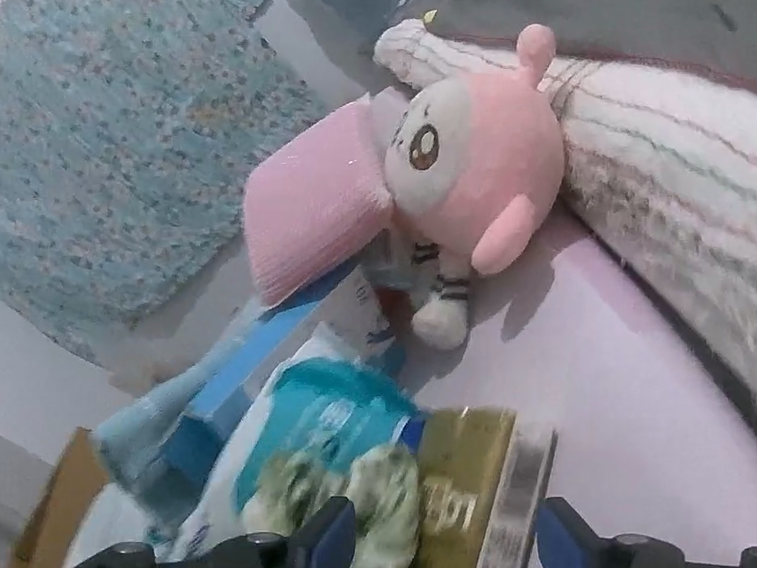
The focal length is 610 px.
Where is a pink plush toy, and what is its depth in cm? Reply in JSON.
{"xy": [476, 150], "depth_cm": 23.3}
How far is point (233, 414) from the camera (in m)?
0.25
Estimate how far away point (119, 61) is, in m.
1.52
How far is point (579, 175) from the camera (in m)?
0.25
